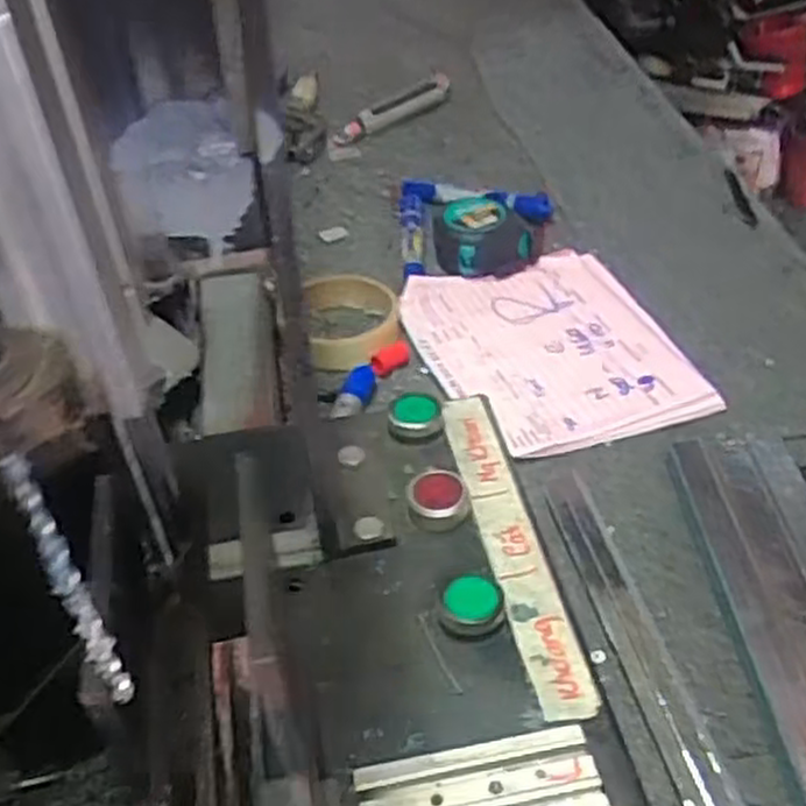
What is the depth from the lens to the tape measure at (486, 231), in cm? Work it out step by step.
Opposite edges: (432, 227), (541, 227)
Real size across the view ≈ 8.7 cm
Apparent size = 541 − 432 = 109 px
Focal length ≈ 900 px
Depth = focal length × real size ÷ apparent size = 900 × 8.7 ÷ 109 = 71.8 cm
